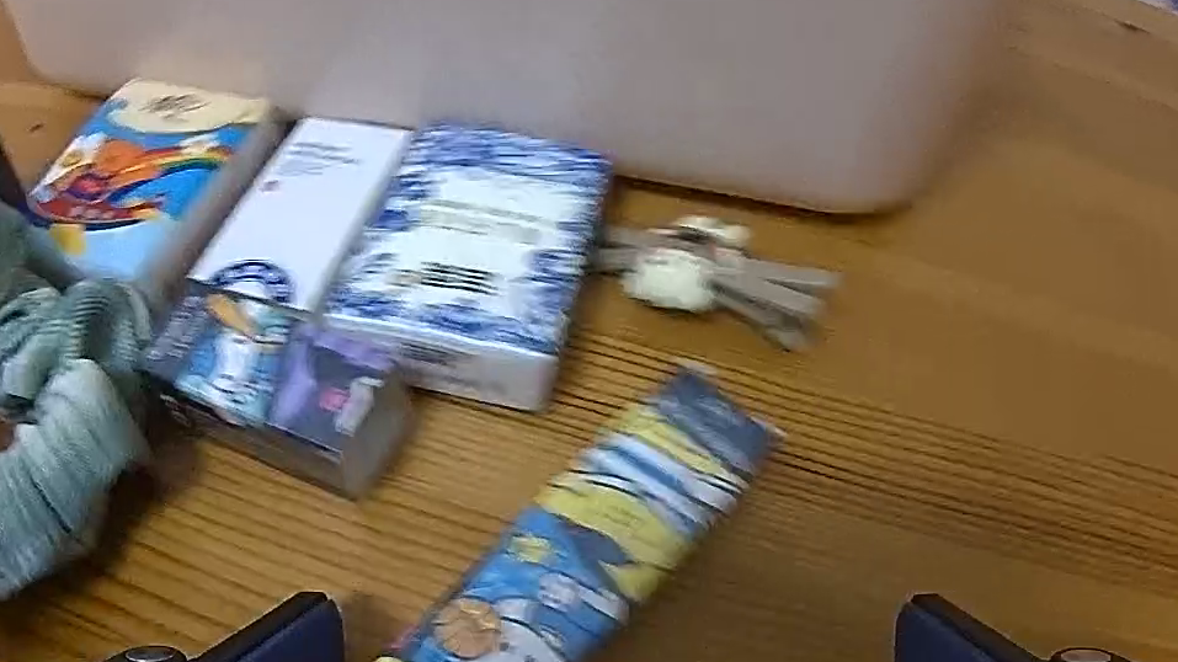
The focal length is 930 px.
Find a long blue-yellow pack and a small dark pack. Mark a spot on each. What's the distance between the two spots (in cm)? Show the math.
Long blue-yellow pack: pixel (540, 613), depth: about 14.3 cm
Small dark pack: pixel (282, 391), depth: about 16.2 cm
Gap across the image: about 6.1 cm
Depth gap = 16.2 - 14.3 = 1.9 cm
Total distance = sqrt(gap across the image^2 + depth gap^2) = sqrt(6.1^2 + 1.9^2) = 6.4 cm
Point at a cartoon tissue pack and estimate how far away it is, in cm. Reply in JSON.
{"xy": [153, 176], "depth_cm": 19.3}
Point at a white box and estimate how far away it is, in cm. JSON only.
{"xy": [307, 207], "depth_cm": 20.1}
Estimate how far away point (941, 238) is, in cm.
24.2
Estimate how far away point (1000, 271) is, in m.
0.238
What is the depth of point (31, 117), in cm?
23.6
